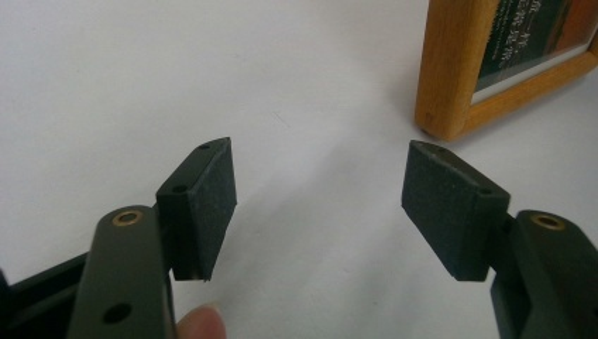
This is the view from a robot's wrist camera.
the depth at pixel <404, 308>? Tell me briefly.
The depth of pixel <404, 308> is 11.5 cm.
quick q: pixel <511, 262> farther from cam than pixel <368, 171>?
No
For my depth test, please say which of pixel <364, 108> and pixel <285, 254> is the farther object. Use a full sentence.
Depth comparison of pixel <364, 108> and pixel <285, 254>: the farther is pixel <364, 108>.
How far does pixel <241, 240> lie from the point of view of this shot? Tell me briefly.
The image puts pixel <241, 240> at a depth of 12.1 cm.
